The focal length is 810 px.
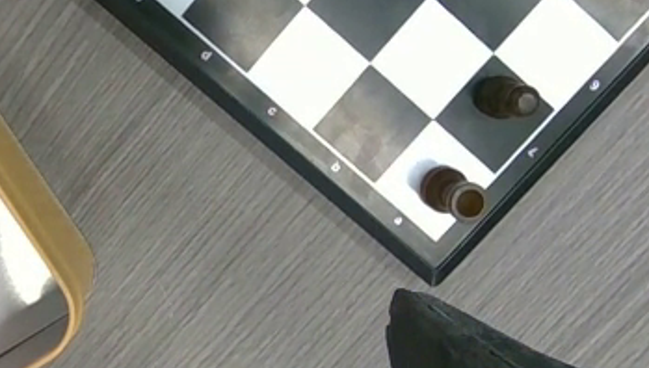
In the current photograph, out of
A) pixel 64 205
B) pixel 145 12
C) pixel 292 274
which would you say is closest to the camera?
pixel 145 12

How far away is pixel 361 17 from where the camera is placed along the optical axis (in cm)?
29.8

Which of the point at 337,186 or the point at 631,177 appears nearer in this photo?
the point at 337,186

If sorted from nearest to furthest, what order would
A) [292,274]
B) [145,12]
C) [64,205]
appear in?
[145,12], [64,205], [292,274]

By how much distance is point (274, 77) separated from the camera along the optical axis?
0.974ft

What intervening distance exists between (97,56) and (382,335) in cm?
16.1

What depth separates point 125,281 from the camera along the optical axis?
0.32m

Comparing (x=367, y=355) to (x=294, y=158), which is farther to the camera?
(x=367, y=355)

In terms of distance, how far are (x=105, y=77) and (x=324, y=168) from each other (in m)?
0.09

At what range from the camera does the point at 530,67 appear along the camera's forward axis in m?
0.31

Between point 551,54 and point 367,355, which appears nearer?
point 551,54

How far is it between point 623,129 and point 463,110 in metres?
0.07

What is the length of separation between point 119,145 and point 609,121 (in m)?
0.19

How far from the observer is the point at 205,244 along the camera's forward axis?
320mm

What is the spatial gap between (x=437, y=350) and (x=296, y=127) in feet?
0.60

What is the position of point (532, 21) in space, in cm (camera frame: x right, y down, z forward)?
(7.3, -5.8, 30.9)

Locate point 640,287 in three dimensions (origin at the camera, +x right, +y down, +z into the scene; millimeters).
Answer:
(125, 42, 353)

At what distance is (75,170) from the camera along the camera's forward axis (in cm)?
30.7

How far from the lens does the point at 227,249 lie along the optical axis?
12.69 inches

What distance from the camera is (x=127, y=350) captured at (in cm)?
32.3

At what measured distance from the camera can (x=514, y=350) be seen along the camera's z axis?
114 millimetres

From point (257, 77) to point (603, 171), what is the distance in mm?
144

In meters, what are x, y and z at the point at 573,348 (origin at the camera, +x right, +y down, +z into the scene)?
(0.100, 0.068, 0.353)
